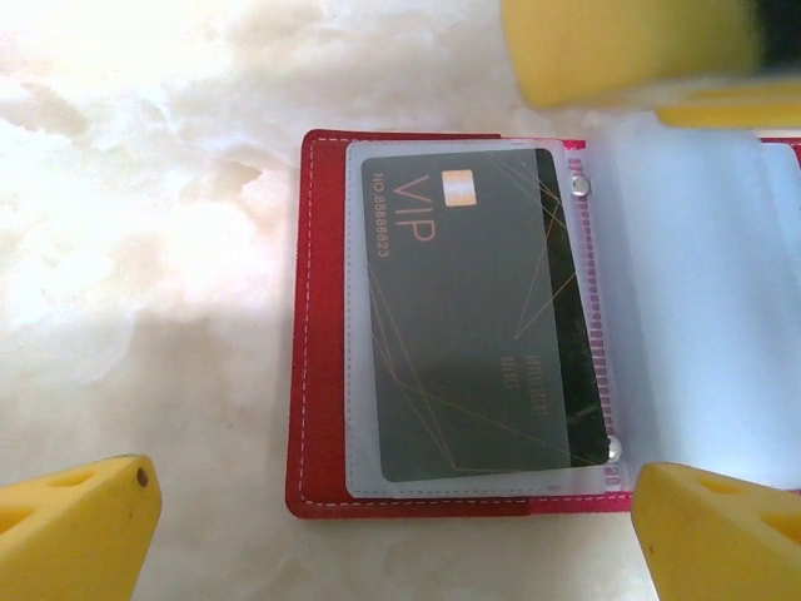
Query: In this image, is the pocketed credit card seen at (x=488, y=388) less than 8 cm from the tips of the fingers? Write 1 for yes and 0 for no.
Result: 1
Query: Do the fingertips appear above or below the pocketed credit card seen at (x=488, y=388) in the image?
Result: below
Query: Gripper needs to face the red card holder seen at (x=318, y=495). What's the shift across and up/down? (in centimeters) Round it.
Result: left: 2; down: 2
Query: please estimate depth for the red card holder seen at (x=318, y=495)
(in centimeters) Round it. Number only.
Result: 11
